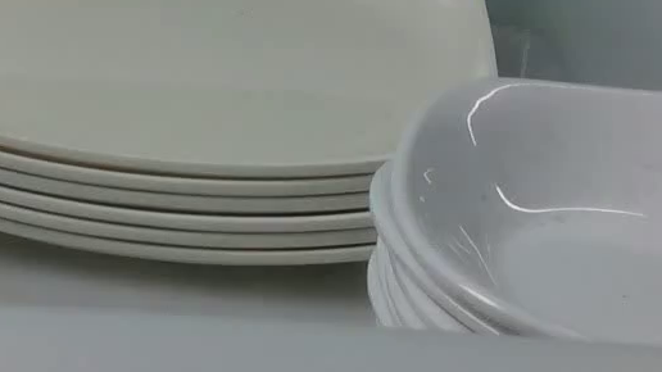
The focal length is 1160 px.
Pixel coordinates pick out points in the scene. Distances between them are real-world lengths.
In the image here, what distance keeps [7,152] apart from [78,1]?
0.455ft

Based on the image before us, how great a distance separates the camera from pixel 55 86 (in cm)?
43.1

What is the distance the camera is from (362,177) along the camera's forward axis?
14.71 inches

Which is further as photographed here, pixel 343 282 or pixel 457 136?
pixel 343 282

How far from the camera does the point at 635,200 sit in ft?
1.059

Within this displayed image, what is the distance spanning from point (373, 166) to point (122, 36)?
0.509 ft

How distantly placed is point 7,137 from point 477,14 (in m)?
0.214

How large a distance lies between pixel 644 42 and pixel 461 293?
26.9 cm

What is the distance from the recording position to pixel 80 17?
48.1 cm

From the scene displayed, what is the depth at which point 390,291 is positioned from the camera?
0.922ft

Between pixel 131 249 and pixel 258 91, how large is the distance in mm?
95

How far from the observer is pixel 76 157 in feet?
1.205

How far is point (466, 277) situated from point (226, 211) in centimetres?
13.0

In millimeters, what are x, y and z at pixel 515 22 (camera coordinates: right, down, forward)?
(98, -88, 644)

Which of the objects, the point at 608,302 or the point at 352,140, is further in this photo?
the point at 352,140

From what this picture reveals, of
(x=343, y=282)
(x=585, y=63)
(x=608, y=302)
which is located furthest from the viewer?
(x=585, y=63)

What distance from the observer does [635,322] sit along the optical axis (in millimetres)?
282

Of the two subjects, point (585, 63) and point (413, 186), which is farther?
point (585, 63)

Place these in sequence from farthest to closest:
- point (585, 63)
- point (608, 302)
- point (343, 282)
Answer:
point (585, 63)
point (343, 282)
point (608, 302)

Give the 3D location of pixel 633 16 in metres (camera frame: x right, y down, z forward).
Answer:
(0.126, -0.072, 0.515)

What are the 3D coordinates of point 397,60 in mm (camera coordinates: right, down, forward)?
(26, -51, 482)

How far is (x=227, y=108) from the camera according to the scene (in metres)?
0.436

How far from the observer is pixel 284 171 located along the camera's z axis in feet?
1.209
